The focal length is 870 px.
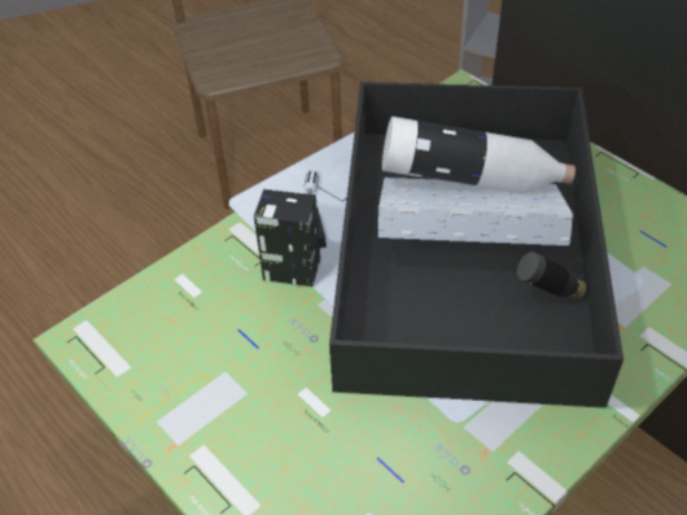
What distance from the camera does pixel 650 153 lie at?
5.689ft

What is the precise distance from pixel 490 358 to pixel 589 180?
40.4 cm

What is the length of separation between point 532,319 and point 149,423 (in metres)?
0.607

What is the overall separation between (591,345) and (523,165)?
0.997ft

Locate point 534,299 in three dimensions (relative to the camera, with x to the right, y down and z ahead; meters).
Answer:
(0.307, 0.067, 1.402)

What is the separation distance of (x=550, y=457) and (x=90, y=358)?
70.6cm

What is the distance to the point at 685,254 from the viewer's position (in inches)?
57.57

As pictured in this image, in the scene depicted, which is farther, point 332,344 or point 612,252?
point 612,252

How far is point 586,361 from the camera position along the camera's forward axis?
1.186 m

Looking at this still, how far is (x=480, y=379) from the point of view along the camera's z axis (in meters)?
1.239

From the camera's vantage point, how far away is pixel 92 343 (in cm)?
137.2

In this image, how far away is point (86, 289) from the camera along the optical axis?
2601mm

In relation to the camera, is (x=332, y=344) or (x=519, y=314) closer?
(x=332, y=344)

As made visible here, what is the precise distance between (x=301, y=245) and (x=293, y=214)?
0.187ft

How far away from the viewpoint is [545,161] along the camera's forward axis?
1416mm

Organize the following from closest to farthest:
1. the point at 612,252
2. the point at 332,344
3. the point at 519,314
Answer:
1. the point at 332,344
2. the point at 519,314
3. the point at 612,252

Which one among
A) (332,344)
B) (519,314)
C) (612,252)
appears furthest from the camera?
(612,252)

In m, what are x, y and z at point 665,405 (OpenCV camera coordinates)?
(0.778, 0.357, 2.109)

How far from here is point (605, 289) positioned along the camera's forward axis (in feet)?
4.169

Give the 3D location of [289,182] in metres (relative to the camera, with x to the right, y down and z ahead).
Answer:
(-0.099, -0.138, 1.608)

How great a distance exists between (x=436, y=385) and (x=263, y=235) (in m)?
0.355

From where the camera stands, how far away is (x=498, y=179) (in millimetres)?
1411
